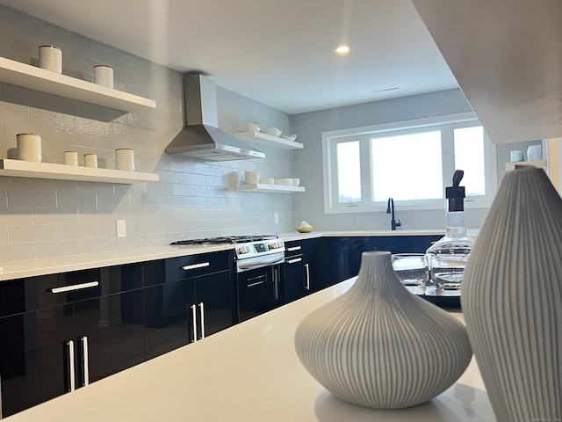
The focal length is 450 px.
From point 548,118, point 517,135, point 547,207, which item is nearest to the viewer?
point 547,207

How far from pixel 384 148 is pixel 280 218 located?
149 centimetres

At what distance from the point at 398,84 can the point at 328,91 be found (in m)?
0.70

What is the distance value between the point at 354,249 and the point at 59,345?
10.4 feet

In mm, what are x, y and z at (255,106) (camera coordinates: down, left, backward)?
(-1143, 285, -4969)

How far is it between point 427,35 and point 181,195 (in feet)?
7.63

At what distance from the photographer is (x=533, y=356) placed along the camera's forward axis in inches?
17.2

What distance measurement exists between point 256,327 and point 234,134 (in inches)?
143

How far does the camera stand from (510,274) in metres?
0.44

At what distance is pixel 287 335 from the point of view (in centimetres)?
100

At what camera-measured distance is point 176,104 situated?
3848 millimetres

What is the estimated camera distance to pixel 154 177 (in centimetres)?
321

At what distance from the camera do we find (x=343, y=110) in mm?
5426

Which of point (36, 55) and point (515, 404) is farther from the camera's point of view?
point (36, 55)

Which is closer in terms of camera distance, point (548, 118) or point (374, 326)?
point (374, 326)

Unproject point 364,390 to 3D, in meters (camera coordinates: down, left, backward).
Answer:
(0.23, -0.11, -0.57)

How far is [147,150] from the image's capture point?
3.56 metres

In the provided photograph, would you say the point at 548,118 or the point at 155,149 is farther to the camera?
the point at 155,149

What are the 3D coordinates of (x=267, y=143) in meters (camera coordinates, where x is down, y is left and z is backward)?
(-0.74, 0.15, -4.97)

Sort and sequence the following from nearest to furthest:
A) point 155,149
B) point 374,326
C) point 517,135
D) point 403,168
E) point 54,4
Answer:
point 374,326
point 517,135
point 54,4
point 155,149
point 403,168

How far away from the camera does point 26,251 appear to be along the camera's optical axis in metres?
2.63

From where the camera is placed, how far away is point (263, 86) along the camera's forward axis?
445 cm

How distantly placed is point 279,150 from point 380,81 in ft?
5.10
